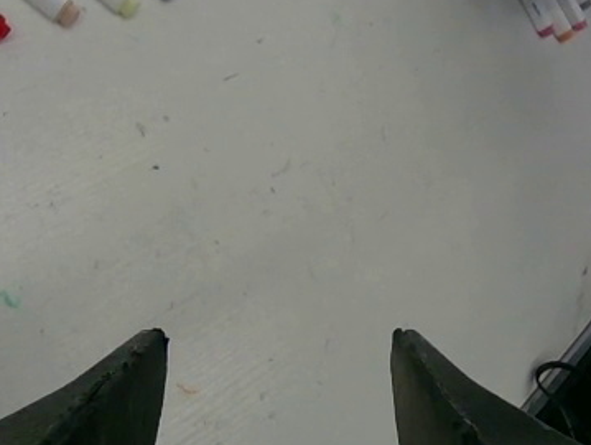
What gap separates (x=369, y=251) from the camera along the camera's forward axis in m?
0.382

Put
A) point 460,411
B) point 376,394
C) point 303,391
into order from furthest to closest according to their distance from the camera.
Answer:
point 376,394 > point 303,391 > point 460,411

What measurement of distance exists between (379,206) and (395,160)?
1.40 inches

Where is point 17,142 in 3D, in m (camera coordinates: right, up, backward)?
(-0.125, 0.036, -0.294)

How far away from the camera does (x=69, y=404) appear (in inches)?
3.86

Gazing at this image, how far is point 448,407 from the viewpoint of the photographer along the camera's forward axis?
95mm

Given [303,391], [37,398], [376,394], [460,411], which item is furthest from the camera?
[376,394]

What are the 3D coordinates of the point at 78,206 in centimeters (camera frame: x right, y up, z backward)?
(-10.0, 0.7, -30.1)

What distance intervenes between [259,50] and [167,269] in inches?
5.53

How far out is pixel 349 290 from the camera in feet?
1.209

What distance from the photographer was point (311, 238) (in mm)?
363

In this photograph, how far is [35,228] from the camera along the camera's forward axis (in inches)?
11.41

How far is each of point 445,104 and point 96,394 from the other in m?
0.381

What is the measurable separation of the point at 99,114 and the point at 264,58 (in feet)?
0.343

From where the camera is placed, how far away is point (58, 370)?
28.1 cm

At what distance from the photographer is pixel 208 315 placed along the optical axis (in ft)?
1.056

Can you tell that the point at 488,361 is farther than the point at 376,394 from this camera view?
Yes

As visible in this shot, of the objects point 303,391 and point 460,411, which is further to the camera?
point 303,391

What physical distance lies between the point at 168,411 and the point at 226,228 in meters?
0.096

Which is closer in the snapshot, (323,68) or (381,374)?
(381,374)

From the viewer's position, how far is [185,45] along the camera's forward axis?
348mm

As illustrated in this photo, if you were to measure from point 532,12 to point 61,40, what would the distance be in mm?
377

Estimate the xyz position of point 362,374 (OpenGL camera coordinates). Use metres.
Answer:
(0.038, -0.086, -0.361)
